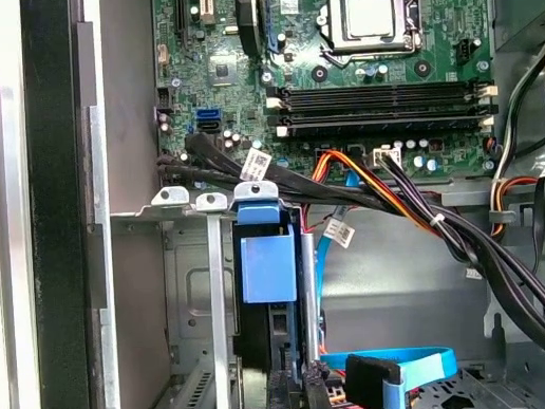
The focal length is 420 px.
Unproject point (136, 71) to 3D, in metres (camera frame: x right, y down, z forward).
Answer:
(-0.085, -0.083, 0.264)

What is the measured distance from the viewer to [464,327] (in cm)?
31.6

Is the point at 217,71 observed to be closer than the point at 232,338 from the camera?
No

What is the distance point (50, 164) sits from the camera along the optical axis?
0.150m

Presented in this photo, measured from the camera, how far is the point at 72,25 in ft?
0.505

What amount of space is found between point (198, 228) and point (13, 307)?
163 millimetres

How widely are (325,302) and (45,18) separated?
252 millimetres

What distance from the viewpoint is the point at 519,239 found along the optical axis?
0.887 ft

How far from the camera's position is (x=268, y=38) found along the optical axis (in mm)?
300

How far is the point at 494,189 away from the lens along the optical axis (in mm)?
290

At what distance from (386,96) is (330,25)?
0.217 ft

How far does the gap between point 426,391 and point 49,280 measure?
10.11 inches

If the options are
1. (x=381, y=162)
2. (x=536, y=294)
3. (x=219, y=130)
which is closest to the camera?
(x=536, y=294)

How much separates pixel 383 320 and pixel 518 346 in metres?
0.093

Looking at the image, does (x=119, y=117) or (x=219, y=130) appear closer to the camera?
(x=119, y=117)

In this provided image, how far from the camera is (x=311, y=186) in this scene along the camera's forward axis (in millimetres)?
243

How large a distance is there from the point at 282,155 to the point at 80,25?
0.172 metres

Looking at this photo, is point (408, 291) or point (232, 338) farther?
point (408, 291)

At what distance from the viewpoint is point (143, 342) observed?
24.6cm

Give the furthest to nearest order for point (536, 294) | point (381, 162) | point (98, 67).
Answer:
1. point (381, 162)
2. point (536, 294)
3. point (98, 67)

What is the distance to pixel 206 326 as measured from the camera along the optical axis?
12.42 inches

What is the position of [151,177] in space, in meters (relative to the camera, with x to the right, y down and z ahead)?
(-0.082, -0.018, 0.283)

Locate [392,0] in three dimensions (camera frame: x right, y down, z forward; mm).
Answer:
(87, -147, 308)
